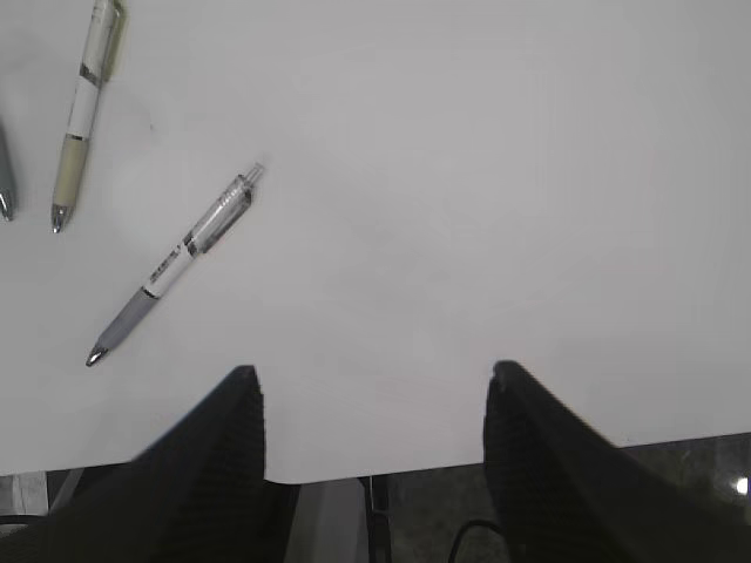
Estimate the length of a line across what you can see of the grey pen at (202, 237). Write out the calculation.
Physical span ≈ 15.0 cm
Edge pixels: (90, 366), (264, 167)
Span in pixels = sqrt((264 - 90)^2 + (366 - 167)^2) = 264 px
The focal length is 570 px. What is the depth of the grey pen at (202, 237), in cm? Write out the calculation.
Depth = focal length * physical span / span in pixels = 570 * 15.0 / 264 = 32.4 cm
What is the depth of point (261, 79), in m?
0.333
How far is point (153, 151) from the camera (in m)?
0.333
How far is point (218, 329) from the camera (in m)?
0.338
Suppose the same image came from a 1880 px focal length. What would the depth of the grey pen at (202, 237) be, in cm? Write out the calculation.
Depth = focal length * physical span / span in pixels = 1880 * 15.0 / 264 = 106.8 cm
